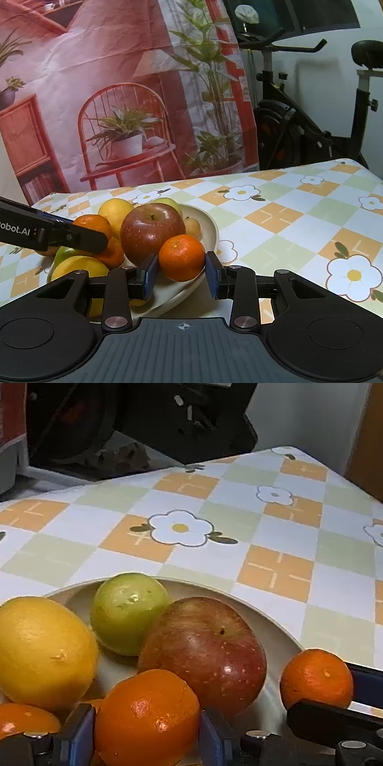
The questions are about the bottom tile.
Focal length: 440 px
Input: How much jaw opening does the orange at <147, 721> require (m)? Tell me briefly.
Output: To grasp the orange at <147, 721>, the gripper must open about 0.039 m.
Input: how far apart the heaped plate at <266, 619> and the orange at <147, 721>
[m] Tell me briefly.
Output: The heaped plate at <266, 619> and the orange at <147, 721> sit about 0.141 m from each other.
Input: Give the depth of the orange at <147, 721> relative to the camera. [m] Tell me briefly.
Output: The range from the camera to the orange at <147, 721> is 0.136 m.
